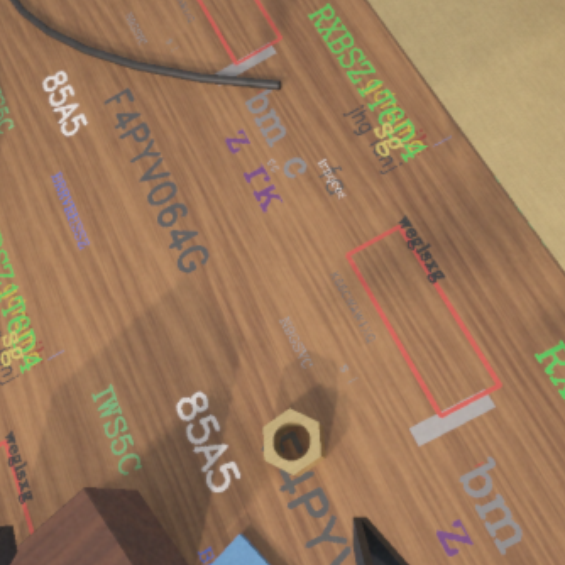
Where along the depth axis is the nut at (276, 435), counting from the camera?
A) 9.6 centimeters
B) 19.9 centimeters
B
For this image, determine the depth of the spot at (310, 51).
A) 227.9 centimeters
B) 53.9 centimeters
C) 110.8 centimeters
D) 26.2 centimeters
D
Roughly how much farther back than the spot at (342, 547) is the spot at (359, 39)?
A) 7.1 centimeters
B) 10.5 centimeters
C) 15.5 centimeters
A
